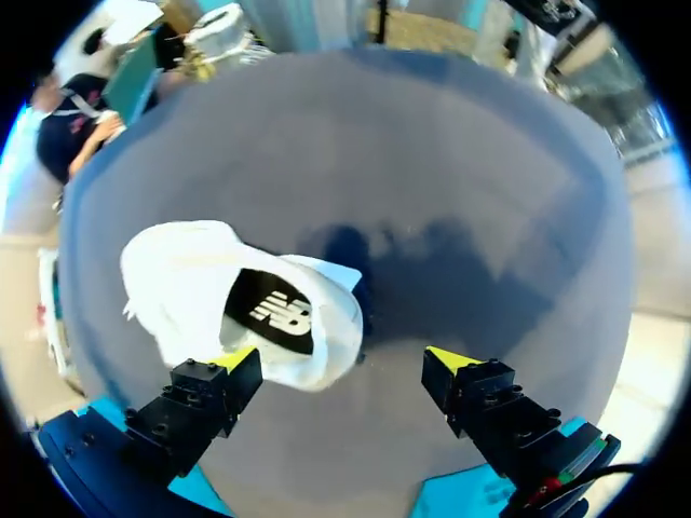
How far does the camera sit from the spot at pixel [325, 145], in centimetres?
It's 21.9 cm away.
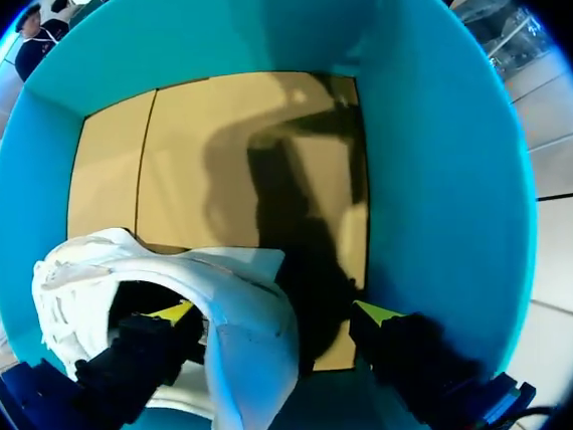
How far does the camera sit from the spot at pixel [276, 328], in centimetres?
It's 7.8 cm away.
